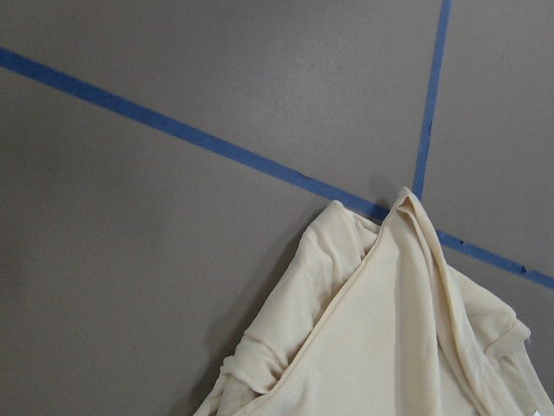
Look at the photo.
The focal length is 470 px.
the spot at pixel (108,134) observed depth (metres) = 0.25
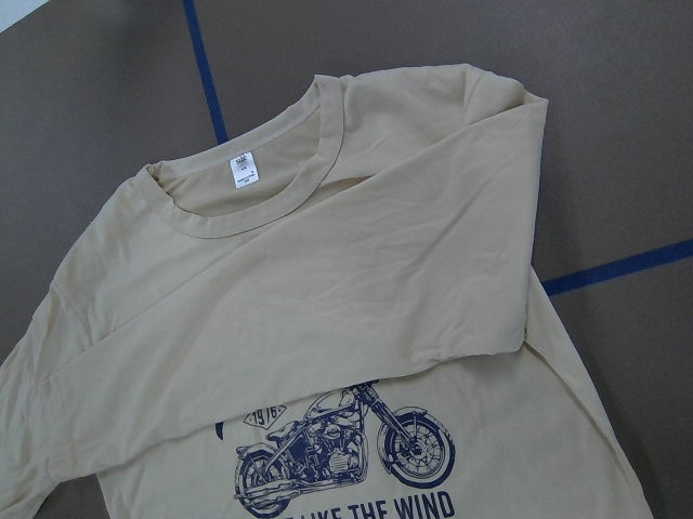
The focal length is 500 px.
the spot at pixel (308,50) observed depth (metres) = 0.39
